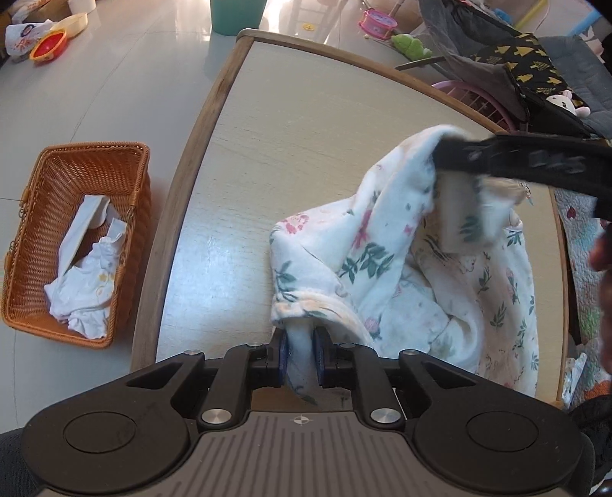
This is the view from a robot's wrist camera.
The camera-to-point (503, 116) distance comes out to 54.5 cm.
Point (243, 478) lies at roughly 4.1 cm from the camera.
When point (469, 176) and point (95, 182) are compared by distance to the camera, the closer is point (469, 176).
